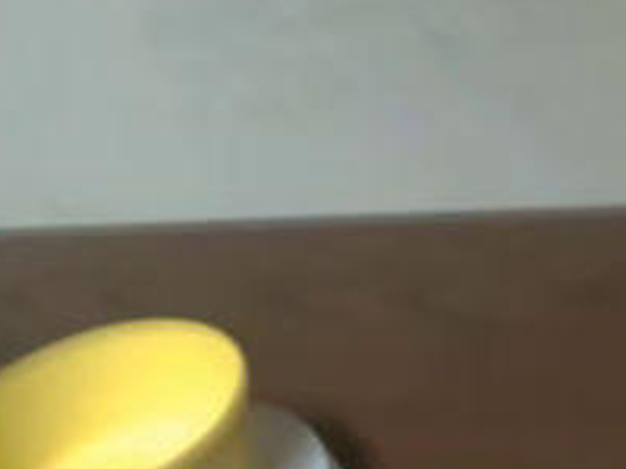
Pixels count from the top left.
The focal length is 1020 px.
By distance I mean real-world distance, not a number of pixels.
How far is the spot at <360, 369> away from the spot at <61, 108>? about 34.2 cm
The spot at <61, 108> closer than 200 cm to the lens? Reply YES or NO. YES
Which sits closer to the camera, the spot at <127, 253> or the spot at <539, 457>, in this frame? the spot at <539, 457>
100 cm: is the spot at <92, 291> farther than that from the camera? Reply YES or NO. NO
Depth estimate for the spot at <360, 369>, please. about 51.8 cm
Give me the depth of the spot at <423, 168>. about 65.1 cm
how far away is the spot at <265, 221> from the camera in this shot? about 72.5 cm
